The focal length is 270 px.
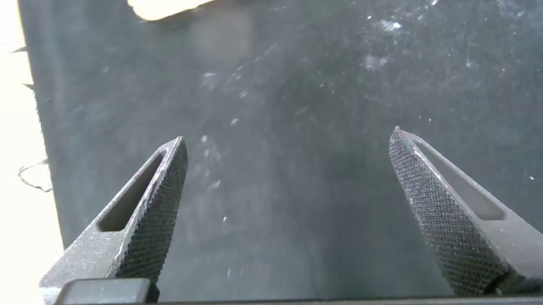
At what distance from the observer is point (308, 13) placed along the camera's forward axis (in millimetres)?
346

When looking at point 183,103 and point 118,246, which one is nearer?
point 118,246

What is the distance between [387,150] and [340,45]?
13.9cm

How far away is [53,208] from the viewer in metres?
0.344

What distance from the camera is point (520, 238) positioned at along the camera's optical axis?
0.069 metres

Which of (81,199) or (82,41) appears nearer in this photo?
(81,199)

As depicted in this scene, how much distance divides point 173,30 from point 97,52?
0.360 ft

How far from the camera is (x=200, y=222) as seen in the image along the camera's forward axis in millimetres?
322

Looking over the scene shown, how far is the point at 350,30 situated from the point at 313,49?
5.2 cm

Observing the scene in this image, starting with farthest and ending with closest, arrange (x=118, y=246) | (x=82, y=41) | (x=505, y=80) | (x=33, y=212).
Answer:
1. (x=33, y=212)
2. (x=82, y=41)
3. (x=505, y=80)
4. (x=118, y=246)

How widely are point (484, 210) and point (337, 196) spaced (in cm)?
23.4

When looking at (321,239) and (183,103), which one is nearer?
(321,239)

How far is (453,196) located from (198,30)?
35.9 centimetres

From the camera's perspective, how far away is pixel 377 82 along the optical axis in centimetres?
32.4

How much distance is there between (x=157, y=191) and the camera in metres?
0.089

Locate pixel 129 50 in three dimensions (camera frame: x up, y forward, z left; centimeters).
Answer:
(13.6, 36.6, 18.4)

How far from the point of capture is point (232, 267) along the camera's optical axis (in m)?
0.311

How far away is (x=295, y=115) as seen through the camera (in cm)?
32.8

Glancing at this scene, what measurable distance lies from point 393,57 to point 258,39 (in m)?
0.166

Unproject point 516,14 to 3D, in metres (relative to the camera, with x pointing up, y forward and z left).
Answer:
(0.160, 0.318, -0.292)

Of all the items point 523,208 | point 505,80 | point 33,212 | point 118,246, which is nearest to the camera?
point 118,246

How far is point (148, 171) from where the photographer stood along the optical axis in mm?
97

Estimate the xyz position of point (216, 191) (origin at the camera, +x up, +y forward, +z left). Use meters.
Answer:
(-0.047, 0.325, 0.058)
